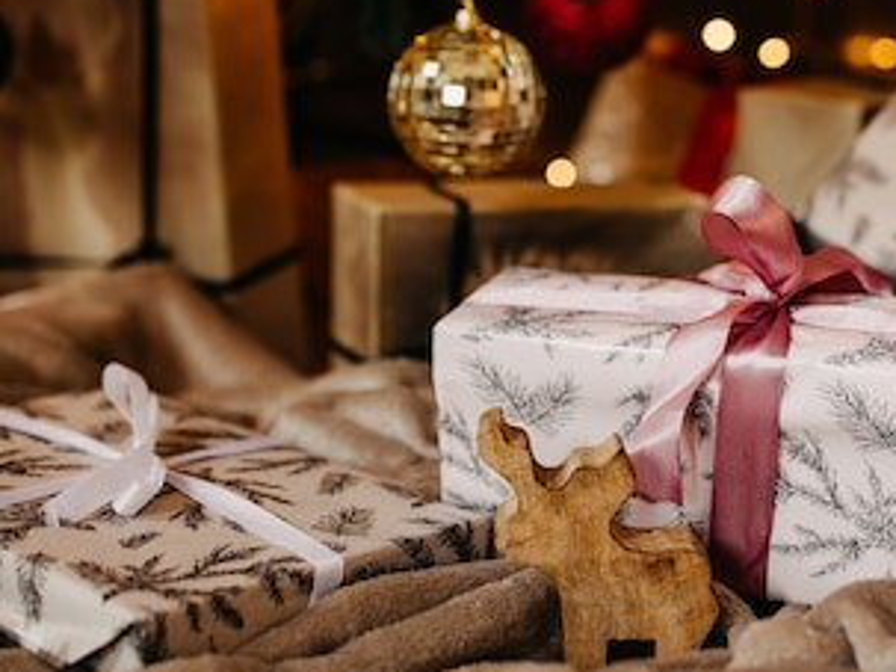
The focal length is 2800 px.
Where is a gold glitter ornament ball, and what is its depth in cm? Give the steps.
Pixel: (465, 99)
Opposite edges: (456, 173), (471, 7)
Span in pixels = sqrt((471 - 456)^2 + (173 - 7)^2) = 167 px
Real span: about 8.1 cm
Depth = focal length * real span / span in pixels = 2800 * 8.1 / 167 = 135.8 cm
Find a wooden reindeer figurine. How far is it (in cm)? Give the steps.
Pixel: (598, 549)
Opposite edges: (480, 418), (690, 649)
Span in pixels = sqrt((690 - 480)^2 + (649 - 418)^2) = 312 px
Real span: about 12.2 cm
Depth = focal length * real span / span in pixels = 2800 * 12.2 / 312 = 109.5 cm
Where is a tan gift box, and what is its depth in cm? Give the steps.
Pixel: (483, 241)
Opposite edges: (332, 273), (702, 208)
Span in pixels = sqrt((702 - 332)^2 + (273 - 208)^2) = 376 px
Real span: about 19.1 cm
Depth = focal length * real span / span in pixels = 2800 * 19.1 / 376 = 142.2 cm
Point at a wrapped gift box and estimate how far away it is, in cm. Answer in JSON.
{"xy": [823, 430], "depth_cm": 111.9}
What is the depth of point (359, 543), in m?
1.121
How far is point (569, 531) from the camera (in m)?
1.102
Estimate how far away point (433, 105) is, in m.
1.365
